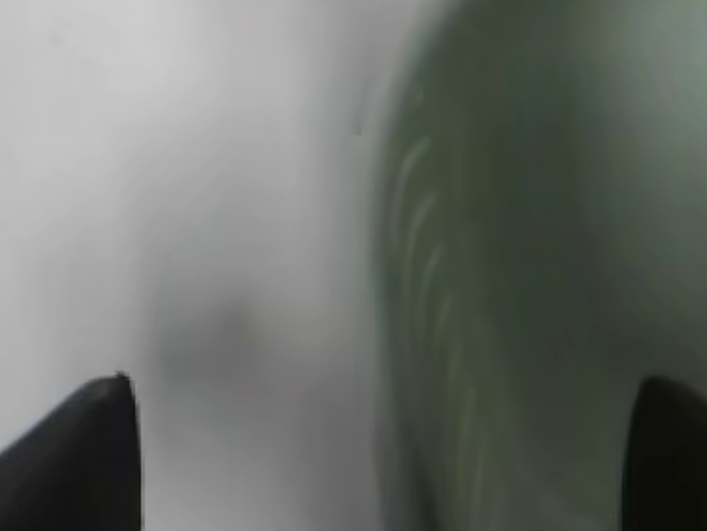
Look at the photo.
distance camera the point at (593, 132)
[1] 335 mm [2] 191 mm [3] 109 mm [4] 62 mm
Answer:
2
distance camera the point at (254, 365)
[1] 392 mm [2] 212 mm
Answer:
2
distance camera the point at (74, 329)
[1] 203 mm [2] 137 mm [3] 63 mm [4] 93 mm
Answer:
1
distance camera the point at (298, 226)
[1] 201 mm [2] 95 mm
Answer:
1
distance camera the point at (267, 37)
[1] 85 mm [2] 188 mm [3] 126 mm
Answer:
2
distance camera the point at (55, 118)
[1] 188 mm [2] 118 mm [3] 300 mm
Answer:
1
